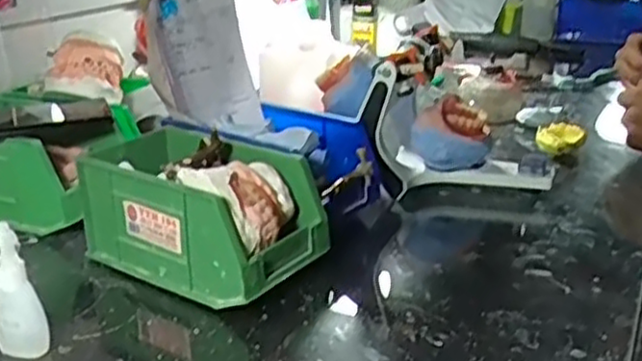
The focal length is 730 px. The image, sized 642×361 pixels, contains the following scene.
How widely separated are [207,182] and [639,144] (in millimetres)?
498

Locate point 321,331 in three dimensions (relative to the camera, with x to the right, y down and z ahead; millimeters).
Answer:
(1, 100, 486)

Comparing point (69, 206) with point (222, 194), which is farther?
point (69, 206)

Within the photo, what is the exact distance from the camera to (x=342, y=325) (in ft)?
1.599

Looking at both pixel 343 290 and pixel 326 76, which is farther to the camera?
pixel 326 76

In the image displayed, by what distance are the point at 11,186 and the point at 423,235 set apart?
37.0cm

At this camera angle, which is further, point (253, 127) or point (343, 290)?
point (253, 127)

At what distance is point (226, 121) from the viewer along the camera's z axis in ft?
2.218

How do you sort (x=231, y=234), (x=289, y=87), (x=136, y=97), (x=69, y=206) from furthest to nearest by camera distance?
(x=289, y=87) > (x=136, y=97) > (x=69, y=206) > (x=231, y=234)

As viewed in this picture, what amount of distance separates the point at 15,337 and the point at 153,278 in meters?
0.117

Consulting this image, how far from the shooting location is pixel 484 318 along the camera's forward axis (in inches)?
19.58

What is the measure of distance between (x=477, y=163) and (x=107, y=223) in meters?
0.341

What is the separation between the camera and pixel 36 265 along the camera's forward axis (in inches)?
24.59

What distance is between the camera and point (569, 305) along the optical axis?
0.506m

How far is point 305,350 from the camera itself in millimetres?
463

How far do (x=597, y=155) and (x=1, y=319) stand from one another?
62.6 centimetres

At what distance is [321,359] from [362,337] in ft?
0.113

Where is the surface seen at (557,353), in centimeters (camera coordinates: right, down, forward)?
(14.9, 10.9, 45.9)

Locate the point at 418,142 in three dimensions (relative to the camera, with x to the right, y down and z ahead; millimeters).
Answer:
(91, -35, 686)

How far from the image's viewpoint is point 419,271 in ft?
1.824

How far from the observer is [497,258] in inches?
23.24

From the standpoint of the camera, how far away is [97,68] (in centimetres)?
69.2

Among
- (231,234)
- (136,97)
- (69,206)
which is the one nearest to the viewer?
(231,234)
